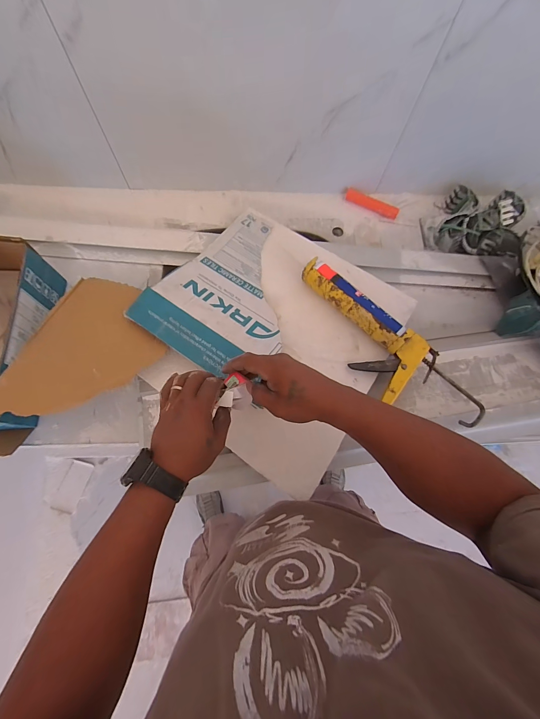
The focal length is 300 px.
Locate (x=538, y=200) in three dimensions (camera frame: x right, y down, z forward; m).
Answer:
(0.657, -0.388, 0.725)

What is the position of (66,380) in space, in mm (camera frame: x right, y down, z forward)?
(-311, 32, 455)

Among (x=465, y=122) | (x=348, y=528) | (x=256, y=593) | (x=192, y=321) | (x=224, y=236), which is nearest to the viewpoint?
(x=256, y=593)

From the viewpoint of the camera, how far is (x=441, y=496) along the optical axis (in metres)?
0.329

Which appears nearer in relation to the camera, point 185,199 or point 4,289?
point 4,289

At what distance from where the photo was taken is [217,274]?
1.949ft

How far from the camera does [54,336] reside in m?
0.490

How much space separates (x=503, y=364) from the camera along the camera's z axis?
1.951ft

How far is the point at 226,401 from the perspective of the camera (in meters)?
0.393

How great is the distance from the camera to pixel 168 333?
0.520 meters

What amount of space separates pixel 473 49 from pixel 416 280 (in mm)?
673

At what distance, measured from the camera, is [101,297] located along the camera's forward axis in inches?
21.44

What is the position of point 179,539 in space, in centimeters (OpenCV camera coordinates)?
(-37.7, 74.7, 123.0)

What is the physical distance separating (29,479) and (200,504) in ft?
2.022

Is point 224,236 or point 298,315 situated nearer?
point 298,315

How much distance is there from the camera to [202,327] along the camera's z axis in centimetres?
52.2

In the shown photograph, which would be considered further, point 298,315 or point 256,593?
point 298,315

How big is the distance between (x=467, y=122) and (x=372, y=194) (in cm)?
42.9

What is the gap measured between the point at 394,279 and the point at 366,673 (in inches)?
25.85

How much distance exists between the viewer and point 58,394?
1.451 feet

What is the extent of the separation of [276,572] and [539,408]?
0.554m

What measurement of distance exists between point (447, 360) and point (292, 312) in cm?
32.3

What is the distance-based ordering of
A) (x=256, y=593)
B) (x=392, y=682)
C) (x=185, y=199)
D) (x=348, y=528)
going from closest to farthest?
(x=392, y=682) < (x=256, y=593) < (x=348, y=528) < (x=185, y=199)
